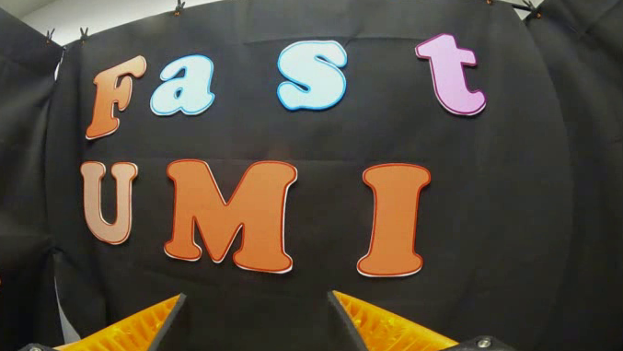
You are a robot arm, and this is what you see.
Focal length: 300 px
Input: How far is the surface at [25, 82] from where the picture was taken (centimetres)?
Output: 57.2 cm
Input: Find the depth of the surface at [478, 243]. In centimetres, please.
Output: 62.9 cm
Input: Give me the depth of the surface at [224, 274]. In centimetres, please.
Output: 67.8 cm
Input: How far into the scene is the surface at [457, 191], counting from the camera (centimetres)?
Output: 65.3 cm
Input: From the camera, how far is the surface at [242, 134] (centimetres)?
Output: 71.9 cm
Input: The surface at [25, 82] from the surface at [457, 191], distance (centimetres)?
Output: 134.7 cm
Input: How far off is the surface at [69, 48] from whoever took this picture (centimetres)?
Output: 77.7 cm
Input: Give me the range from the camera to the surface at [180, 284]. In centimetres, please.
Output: 68.8 cm
